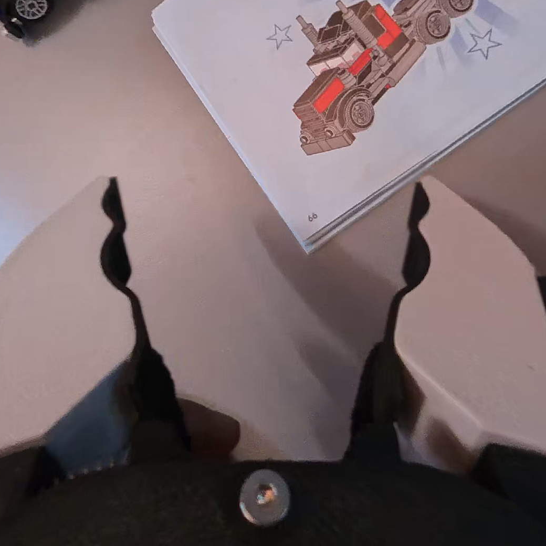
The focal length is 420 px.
> how far between the surface at 262,363 and the surface at 412,144
Report lengths in meters. Roughly is fine.
Best guess: 0.10 metres.
> Estimate how far from the lens the surface at 81,266 is. Report lengths in meters. Roughly is fine.
Somewhere near 0.09 metres.
> I want to know how far the surface at 254,130 is from the camera. Report lengths in meters. Roughly is fine.
It's about 0.17 metres away.
